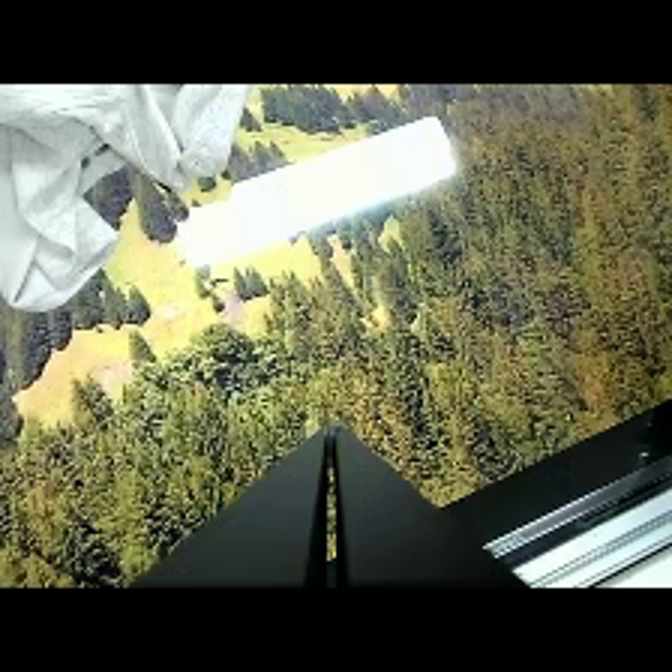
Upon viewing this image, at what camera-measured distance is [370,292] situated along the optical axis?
0.580m

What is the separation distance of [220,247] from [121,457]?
18.0 centimetres

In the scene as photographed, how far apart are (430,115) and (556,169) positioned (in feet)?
0.386

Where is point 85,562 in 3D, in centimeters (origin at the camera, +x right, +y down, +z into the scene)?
(-16.4, 15.5, 52.0)

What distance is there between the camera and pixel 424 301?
58.3 centimetres

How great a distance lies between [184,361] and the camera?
0.555m

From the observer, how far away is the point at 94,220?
566 mm

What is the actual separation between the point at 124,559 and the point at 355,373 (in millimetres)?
221

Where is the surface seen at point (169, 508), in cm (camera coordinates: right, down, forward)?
(-10.6, 11.9, 53.3)

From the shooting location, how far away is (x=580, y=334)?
0.593 metres

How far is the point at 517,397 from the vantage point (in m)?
0.577

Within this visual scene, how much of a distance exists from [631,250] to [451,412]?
21.4cm

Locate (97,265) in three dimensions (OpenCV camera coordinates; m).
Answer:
(-0.168, -0.064, 0.562)

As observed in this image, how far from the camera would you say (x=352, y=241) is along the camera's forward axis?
0.587 m

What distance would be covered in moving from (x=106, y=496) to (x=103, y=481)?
0.011 m

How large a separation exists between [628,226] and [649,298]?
6.4cm

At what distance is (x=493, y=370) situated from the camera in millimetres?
579

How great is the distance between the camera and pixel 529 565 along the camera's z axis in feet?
1.826
